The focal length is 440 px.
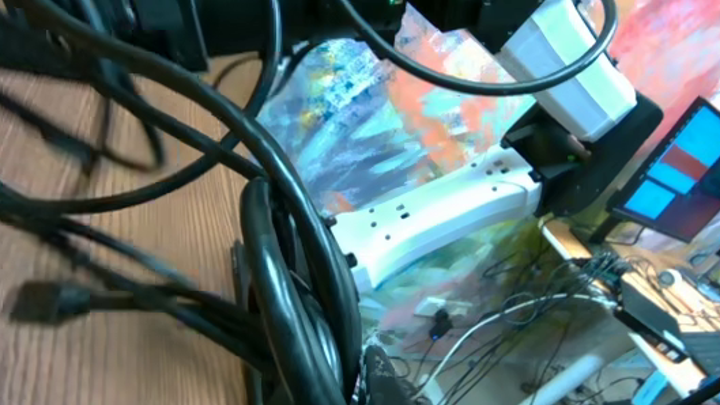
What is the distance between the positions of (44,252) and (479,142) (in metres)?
0.97

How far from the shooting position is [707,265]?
1.78 metres

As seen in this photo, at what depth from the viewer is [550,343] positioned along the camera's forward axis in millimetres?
1958

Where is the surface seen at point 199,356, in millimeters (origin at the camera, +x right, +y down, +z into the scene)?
(-161, 155, 437)

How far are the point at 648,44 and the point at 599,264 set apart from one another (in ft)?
1.90

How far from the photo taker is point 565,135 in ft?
1.35

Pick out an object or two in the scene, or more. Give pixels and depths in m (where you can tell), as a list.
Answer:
- white power strip (445, 216): 0.401 m
- cables (272, 272)

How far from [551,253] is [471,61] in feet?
2.38

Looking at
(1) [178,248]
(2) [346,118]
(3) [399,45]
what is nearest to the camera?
(1) [178,248]

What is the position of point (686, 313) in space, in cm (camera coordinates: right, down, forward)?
(97.5, 33.2, 132.1)

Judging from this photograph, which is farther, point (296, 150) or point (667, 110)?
point (667, 110)

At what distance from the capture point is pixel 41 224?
0.45 meters

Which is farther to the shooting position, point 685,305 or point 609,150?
point 685,305

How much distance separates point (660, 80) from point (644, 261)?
2.138ft

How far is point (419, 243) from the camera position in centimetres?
40.4

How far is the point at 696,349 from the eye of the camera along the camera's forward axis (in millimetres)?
1124

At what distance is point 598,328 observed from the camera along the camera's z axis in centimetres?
154.4

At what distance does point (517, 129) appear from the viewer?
44.0 centimetres
